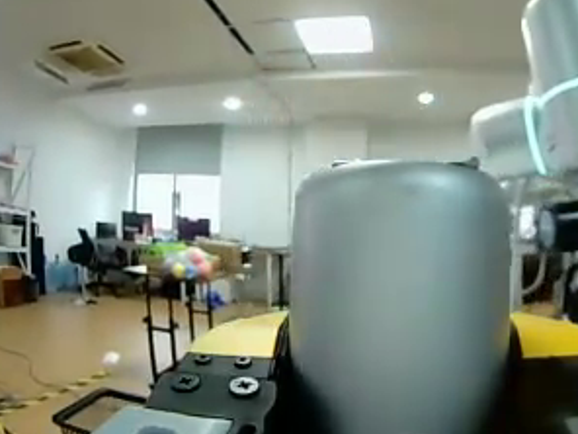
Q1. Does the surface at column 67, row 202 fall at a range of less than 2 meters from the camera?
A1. no

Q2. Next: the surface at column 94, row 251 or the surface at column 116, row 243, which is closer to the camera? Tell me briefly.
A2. Should be the surface at column 94, row 251.

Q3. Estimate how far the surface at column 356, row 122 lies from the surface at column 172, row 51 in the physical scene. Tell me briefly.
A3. About 2.45 meters.

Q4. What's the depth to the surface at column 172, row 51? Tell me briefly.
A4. Looks like 3.70 meters.

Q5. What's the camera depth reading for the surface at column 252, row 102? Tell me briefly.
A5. Approximately 4.88 meters.

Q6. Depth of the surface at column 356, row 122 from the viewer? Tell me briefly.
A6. That's 5.03 meters.

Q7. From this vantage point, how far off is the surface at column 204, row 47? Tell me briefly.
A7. Around 3.64 meters.

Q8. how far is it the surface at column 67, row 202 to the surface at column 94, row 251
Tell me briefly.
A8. Just about 1.04 meters.

